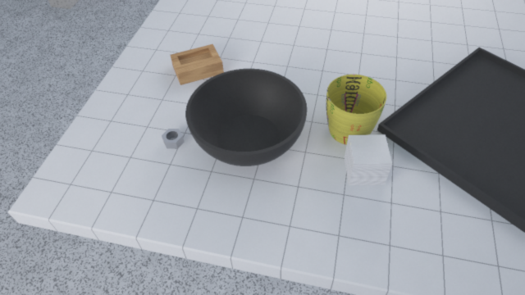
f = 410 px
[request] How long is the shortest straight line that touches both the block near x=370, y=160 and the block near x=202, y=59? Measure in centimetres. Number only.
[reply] 24.7
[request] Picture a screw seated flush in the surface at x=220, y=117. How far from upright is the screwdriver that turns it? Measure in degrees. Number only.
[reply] 47
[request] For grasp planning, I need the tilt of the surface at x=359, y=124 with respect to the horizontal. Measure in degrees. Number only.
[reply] 85
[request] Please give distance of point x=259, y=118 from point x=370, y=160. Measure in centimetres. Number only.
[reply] 17.6
